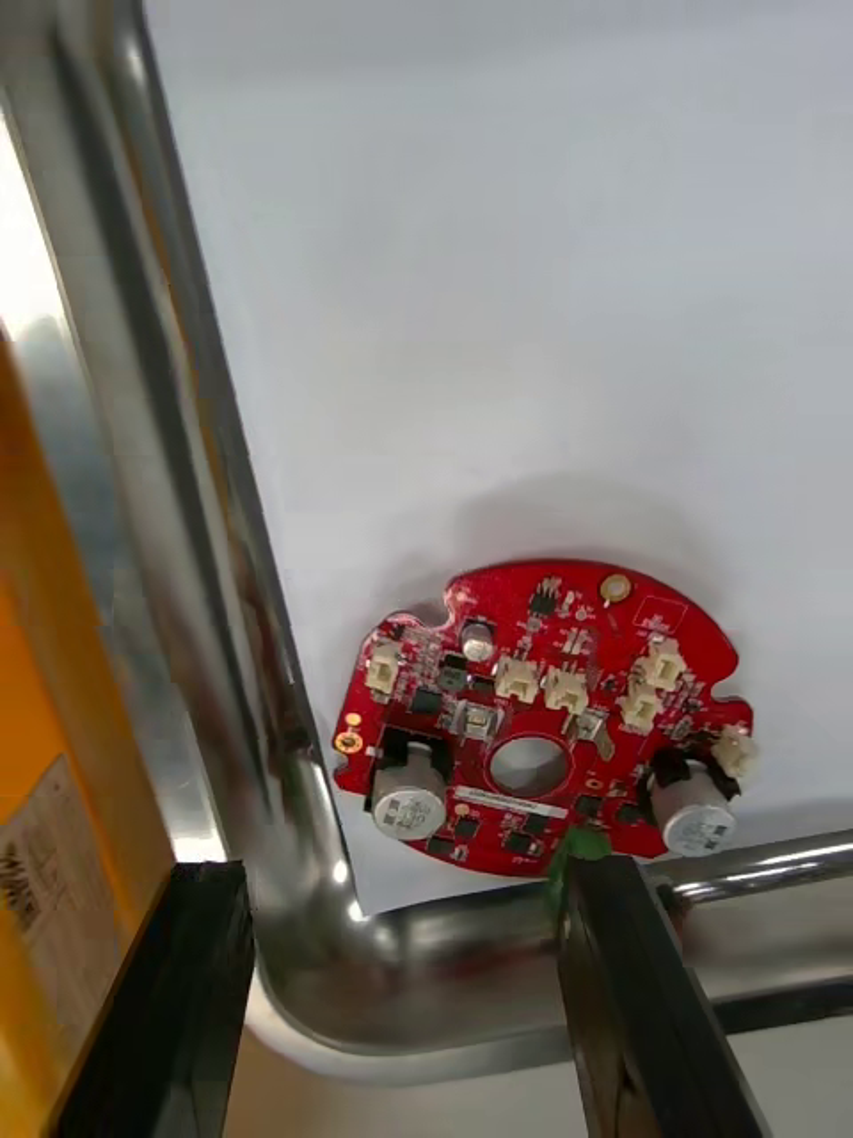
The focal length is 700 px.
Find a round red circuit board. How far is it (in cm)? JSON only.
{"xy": [542, 712], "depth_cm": 15.5}
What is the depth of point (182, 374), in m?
0.136
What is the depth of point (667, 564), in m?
0.158
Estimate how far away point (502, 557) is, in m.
0.156
